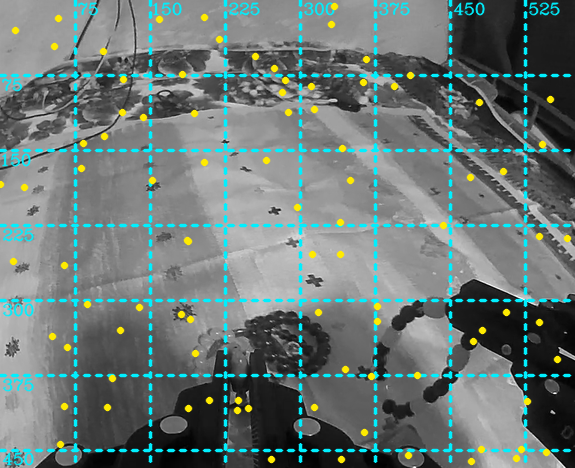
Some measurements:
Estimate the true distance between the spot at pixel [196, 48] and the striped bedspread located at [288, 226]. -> 68.3 centimetres
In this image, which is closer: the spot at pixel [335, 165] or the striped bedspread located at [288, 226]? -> the striped bedspread located at [288, 226]
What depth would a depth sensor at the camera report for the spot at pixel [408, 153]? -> 66.9 centimetres
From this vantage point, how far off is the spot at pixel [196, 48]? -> 81.2 centimetres
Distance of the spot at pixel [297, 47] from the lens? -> 94.1 centimetres
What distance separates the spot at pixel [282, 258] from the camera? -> 38.0 centimetres
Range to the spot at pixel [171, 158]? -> 51.9 centimetres
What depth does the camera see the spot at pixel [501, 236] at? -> 50.8 centimetres
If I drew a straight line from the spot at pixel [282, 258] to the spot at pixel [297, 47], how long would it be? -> 83.4 centimetres
